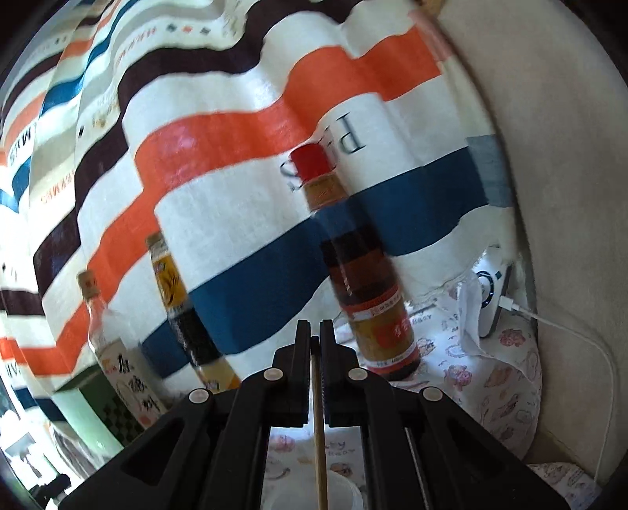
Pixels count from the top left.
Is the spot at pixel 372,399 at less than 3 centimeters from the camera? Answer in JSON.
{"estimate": false}

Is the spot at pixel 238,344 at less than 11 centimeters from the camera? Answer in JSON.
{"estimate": false}

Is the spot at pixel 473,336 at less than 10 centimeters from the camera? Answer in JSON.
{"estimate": false}

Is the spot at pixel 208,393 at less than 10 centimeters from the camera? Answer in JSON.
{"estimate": true}

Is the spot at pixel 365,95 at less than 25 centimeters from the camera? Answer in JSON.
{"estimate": true}

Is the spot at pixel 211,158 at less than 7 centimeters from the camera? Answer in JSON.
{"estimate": false}

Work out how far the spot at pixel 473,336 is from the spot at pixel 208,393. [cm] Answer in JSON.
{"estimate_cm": 24.3}

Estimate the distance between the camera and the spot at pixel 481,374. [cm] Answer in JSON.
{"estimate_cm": 17.9}

